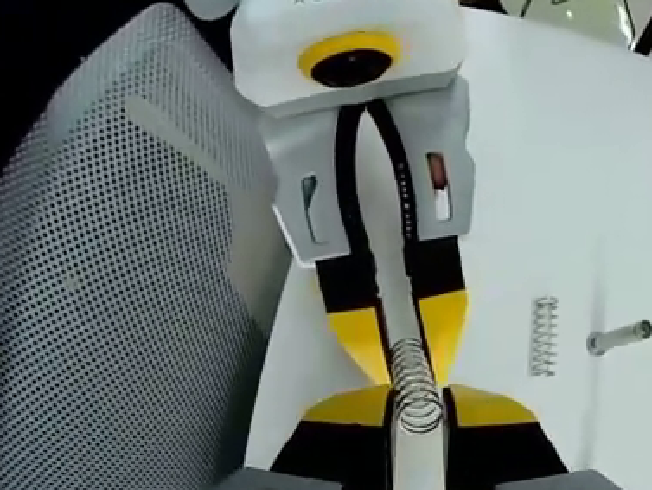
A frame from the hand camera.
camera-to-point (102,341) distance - 6 inches.
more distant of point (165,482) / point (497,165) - Point (497,165).
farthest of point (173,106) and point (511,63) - Point (511,63).
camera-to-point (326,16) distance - 3 inches.
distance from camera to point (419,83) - 5 inches.
